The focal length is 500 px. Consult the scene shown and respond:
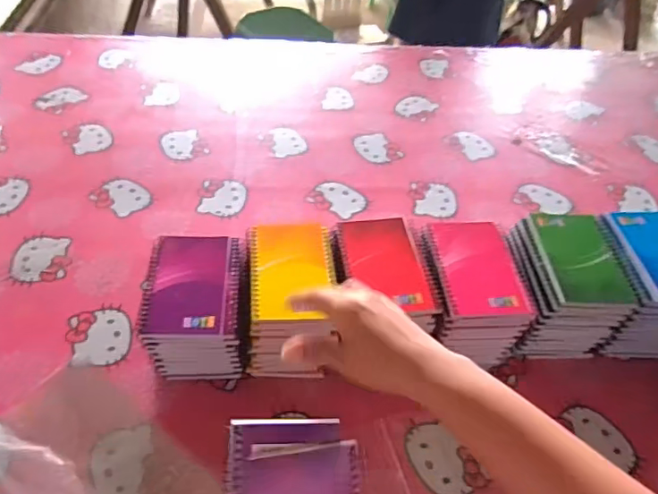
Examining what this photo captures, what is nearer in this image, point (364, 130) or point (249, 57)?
point (364, 130)

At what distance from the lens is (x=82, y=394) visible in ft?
1.70

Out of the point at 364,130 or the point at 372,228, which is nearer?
the point at 372,228

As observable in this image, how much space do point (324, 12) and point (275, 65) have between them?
1.52 m

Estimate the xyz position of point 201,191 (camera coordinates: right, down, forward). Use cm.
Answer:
(-19.2, -8.3, 75.0)

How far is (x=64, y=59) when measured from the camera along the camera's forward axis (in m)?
0.96

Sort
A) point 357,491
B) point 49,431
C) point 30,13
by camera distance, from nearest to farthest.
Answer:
point 357,491 < point 49,431 < point 30,13

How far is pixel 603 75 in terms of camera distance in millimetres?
1104

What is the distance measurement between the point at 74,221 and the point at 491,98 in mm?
767

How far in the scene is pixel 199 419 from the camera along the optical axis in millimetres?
513

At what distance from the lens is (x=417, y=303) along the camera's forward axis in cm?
51.8

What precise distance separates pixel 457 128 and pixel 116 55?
0.66m

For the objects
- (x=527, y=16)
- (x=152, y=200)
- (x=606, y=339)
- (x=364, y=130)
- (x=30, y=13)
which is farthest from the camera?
(x=527, y=16)

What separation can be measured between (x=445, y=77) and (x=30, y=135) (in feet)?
2.52

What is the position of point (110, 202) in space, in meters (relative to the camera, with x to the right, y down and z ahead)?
(-0.314, -0.063, 0.709)

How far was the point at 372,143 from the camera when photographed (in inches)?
33.85

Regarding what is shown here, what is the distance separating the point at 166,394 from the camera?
0.52m

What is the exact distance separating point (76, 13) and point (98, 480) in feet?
7.46

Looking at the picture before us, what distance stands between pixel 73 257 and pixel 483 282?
0.51m

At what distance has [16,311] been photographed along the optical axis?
22.65 inches

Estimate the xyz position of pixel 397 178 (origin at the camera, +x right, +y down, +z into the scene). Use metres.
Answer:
(0.105, -0.106, 0.810)

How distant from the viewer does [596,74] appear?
3.610 ft

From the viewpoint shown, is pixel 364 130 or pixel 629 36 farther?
pixel 629 36
